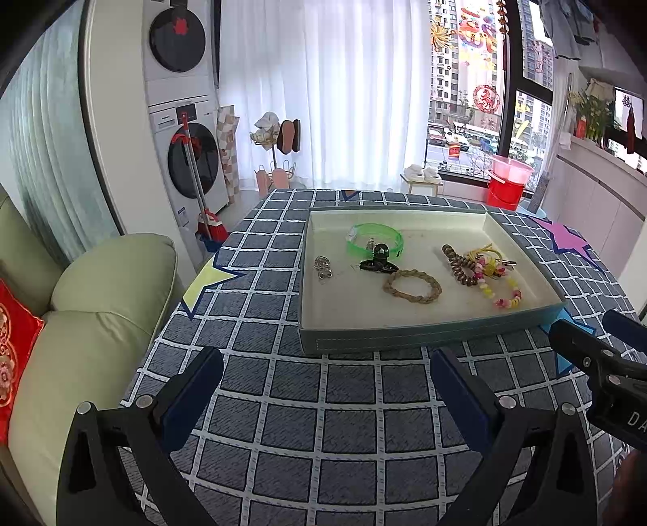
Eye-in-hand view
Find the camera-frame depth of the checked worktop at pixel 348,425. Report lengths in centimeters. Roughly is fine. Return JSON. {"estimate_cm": 15}
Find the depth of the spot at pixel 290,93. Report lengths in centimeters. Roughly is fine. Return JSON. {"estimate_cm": 145}
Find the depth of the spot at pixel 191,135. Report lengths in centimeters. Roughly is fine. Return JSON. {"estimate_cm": 119}
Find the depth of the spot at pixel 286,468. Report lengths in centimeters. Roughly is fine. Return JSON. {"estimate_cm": 13}
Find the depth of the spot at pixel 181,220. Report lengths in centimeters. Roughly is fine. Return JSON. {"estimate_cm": 127}
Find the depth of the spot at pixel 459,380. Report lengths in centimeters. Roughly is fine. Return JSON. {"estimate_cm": 7}
